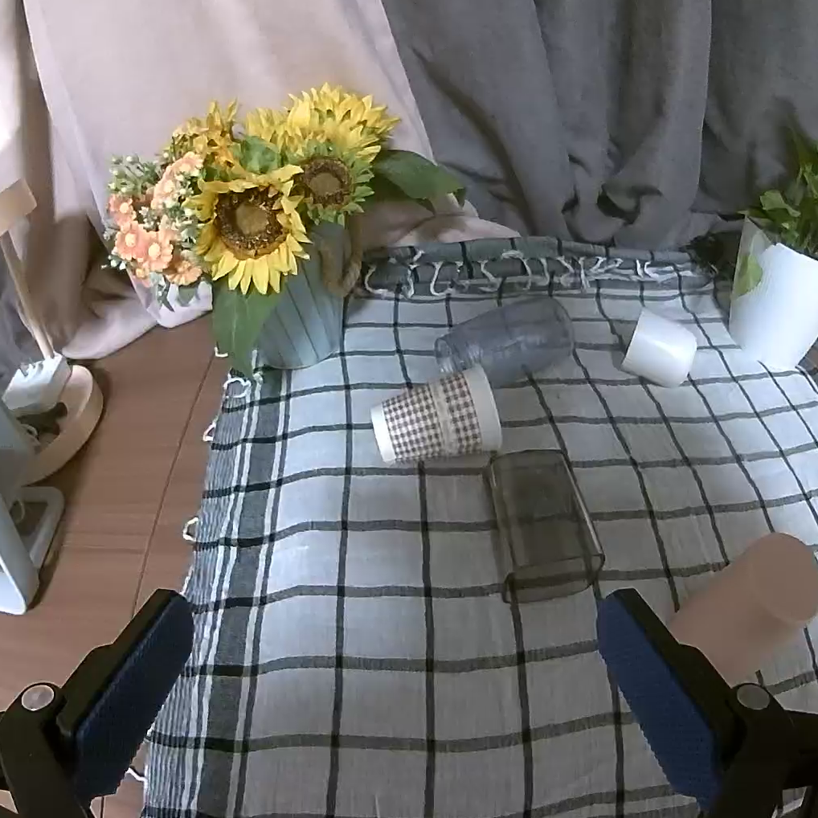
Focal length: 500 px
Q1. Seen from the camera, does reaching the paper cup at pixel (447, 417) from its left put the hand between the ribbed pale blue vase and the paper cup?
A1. yes

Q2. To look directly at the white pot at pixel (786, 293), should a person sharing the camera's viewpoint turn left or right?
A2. right

